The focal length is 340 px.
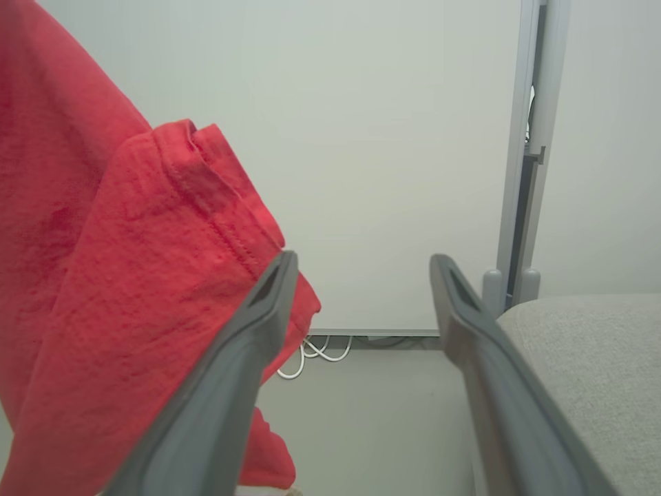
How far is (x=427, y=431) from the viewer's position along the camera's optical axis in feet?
2.100

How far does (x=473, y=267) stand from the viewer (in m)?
0.709

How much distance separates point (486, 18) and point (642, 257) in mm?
572

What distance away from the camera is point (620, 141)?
552 mm

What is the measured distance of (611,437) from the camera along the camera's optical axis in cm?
23.0

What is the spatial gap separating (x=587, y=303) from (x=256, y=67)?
0.661m

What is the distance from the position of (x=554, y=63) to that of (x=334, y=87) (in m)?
0.388

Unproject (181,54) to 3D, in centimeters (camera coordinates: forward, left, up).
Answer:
(65.3, 28.0, 36.6)

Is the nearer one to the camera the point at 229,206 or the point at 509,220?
the point at 229,206

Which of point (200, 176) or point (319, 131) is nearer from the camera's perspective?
point (200, 176)

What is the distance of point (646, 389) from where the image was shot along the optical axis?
0.252 metres

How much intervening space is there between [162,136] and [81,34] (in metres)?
0.769

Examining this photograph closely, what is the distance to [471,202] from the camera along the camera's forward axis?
0.655 metres

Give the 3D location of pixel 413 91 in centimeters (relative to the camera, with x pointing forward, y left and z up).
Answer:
(59.7, -15.0, 28.6)

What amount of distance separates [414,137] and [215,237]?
1.865 ft

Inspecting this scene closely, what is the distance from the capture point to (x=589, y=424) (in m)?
0.247

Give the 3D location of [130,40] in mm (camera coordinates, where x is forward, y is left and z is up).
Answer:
(662, 380, 396)

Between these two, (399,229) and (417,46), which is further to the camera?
(399,229)

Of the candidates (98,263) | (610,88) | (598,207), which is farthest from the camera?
(598,207)

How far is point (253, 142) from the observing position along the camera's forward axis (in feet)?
2.283

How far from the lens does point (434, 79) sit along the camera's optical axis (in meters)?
0.582

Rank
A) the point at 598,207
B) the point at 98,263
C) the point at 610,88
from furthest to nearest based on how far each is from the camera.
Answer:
1. the point at 598,207
2. the point at 610,88
3. the point at 98,263

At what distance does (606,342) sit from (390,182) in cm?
45.7
